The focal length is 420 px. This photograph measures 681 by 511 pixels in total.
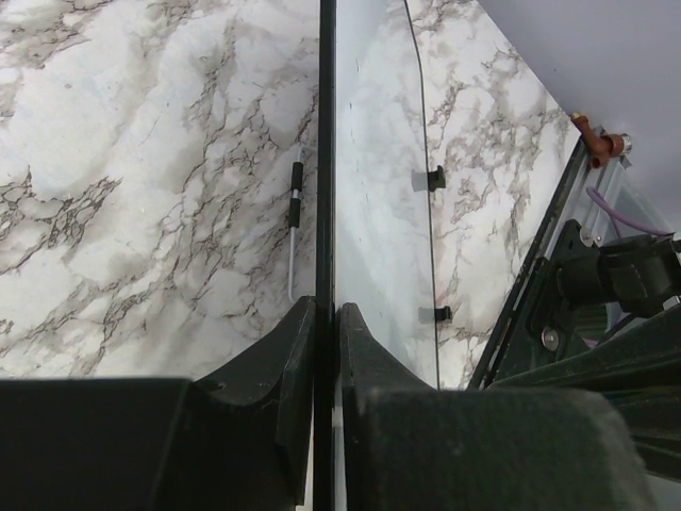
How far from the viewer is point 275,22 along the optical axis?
1.393 feet

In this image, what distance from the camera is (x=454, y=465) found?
0.101ft

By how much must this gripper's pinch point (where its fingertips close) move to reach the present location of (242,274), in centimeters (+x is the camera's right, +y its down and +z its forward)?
(-7.9, -0.7, 20.4)

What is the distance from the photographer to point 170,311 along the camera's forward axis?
0.320 meters

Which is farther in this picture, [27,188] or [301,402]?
[27,188]

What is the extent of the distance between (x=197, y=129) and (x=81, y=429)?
0.368 m

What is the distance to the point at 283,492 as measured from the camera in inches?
3.18

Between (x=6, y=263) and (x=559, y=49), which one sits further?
(x=559, y=49)

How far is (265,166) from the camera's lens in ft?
1.263

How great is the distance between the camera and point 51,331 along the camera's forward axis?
0.281 metres

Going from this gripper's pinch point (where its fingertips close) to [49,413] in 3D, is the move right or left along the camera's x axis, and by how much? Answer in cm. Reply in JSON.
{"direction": "left", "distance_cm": 1.7}

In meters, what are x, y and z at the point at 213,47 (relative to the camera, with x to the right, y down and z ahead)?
(-0.121, -0.198, 0.385)

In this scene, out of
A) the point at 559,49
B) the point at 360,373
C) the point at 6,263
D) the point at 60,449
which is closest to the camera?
the point at 60,449

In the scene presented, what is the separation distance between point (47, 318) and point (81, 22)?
0.238 m

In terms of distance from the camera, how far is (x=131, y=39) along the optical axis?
1.145 ft

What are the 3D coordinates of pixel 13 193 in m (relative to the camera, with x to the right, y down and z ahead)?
(-0.230, -0.047, 0.287)

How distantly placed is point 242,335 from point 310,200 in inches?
5.64

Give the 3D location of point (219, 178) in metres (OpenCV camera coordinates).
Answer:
(-0.107, -0.071, 0.362)

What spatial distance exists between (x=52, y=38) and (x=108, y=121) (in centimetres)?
7.4

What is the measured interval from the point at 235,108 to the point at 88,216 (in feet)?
0.524

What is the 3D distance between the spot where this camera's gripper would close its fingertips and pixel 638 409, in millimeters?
108

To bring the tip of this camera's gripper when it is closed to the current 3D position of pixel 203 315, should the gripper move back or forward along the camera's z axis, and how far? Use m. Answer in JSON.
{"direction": "forward", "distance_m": 0.182}

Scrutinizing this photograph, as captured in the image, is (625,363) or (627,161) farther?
(627,161)

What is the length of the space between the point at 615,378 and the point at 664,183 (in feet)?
2.393

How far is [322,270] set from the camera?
140 mm

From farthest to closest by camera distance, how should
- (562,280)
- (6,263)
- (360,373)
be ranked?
(562,280) → (6,263) → (360,373)

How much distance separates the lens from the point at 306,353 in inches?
4.28
